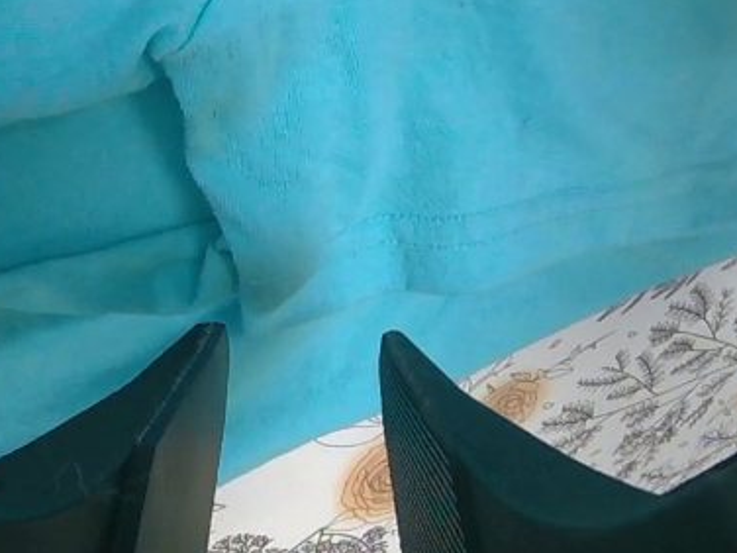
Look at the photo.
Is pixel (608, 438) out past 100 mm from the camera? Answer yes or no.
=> yes
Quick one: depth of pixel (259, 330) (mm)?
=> 169 mm
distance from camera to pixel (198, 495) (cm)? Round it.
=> 12 cm
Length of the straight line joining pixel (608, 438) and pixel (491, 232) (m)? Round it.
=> 0.15 m
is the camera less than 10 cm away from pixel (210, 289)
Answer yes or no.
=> no
